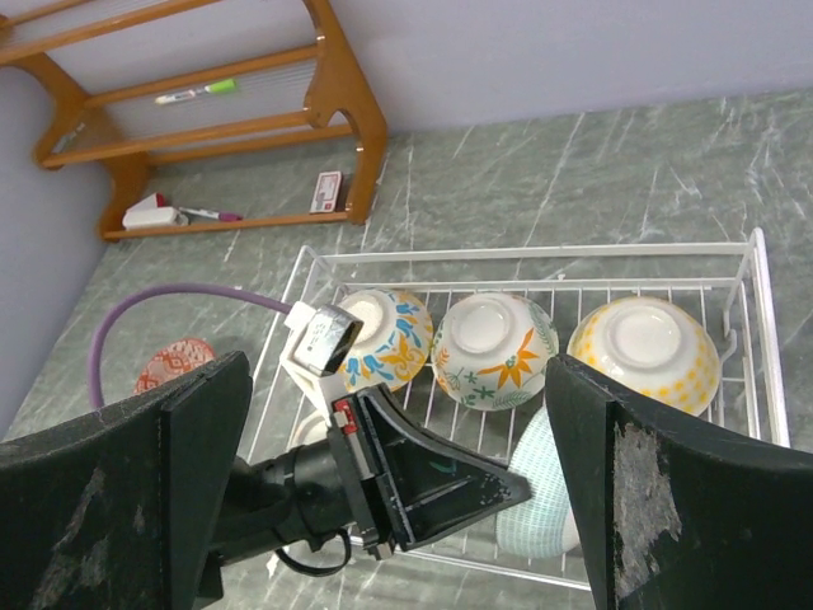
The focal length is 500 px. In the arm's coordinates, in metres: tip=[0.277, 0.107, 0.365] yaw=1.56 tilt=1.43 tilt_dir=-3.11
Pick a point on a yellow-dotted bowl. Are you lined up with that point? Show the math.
Yellow-dotted bowl: at (642, 342)
Going straight down, the gripper lands at: (548, 519)
Gap right in the image: about 0.098 m
Gap up in the image: about 0.110 m
Image right, in the arm's axes = (cos(yaw), sin(yaw)) = (cos(1.56), sin(1.56)) = (0.011, 1.000)
Image up, in the arm's axes = (-sin(yaw), cos(yaw)) = (-1.000, 0.011)
Move = gap right * image right + gap up * image up = 0.098 * (0.011, 1.000) + 0.110 * (-1.000, 0.011) = (-0.109, 0.099) m
Goal = tip + move = (0.277, 0.107) + (-0.109, 0.099) = (0.168, 0.206) m
Length of the move = sqrt((-0.109)^2 + 0.099^2) = 0.147 m
Lined up (within 0.02 m)? 0.147 >= 0.02, so no
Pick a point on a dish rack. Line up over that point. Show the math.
Dish rack: at (718, 282)
Going straight down, the gripper lands at: (548, 519)
Gap right in the image: about 0.189 m
Gap up in the image: about 0.199 m
Image right, in the arm's axes = (cos(yaw), sin(yaw)) = (cos(1.56), sin(1.56)) = (0.011, 1.000)
Image up, in the arm's axes = (-sin(yaw), cos(yaw)) = (-1.000, 0.011)
Move = gap right * image right + gap up * image up = 0.189 * (0.011, 1.000) + 0.199 * (-1.000, 0.011) = (-0.197, 0.191) m
Goal = tip + move = (0.277, 0.107) + (-0.197, 0.191) = (0.080, 0.298) m
Length of the move = sqrt((-0.197)^2 + 0.191^2) = 0.274 m
Lined up before moving (within 0.02 m)? 0.274 >= 0.02, so no
